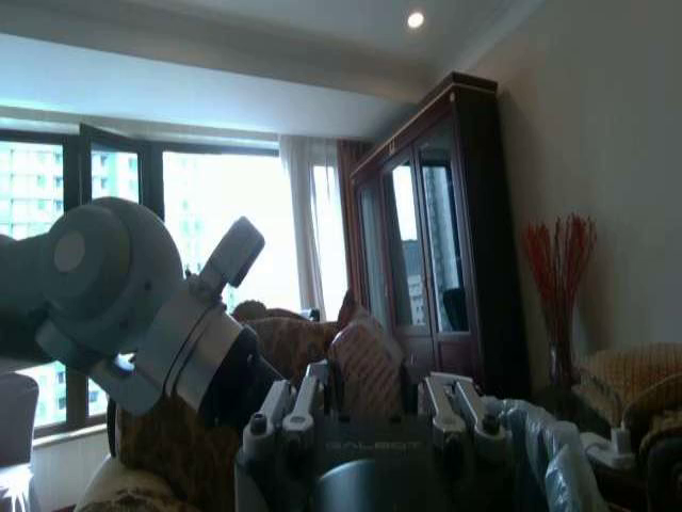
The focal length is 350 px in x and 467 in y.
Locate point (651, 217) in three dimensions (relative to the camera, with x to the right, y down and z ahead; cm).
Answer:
(118.4, -13.3, 132.5)

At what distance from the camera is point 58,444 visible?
2.290 metres

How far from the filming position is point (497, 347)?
67.78 inches

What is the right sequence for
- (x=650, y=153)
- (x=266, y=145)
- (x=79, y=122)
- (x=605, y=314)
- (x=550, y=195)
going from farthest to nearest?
(x=266, y=145)
(x=79, y=122)
(x=550, y=195)
(x=605, y=314)
(x=650, y=153)

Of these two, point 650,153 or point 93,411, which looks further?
point 93,411

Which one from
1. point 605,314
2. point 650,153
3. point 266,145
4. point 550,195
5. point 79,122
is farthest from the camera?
point 266,145

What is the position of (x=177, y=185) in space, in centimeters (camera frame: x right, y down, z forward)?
(-134.9, -46.7, 274.5)

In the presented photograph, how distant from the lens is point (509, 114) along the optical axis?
1.887 meters

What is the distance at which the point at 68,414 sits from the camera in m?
2.387

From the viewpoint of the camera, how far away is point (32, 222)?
94.41 inches

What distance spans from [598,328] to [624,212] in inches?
15.31

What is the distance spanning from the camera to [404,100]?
99.20 inches

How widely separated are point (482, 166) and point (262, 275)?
1845 millimetres

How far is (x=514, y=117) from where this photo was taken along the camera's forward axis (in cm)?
186.5

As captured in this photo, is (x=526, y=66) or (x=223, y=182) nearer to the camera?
(x=526, y=66)

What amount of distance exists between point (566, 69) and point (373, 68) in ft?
3.963

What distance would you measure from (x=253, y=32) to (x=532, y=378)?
2.152m

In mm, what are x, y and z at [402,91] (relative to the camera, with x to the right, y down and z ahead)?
(413, -939, 2512)

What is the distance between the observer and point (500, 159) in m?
1.894

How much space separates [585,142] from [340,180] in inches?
77.35

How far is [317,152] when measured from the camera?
3.092m

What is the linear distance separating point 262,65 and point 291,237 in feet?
3.807

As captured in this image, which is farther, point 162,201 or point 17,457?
point 162,201
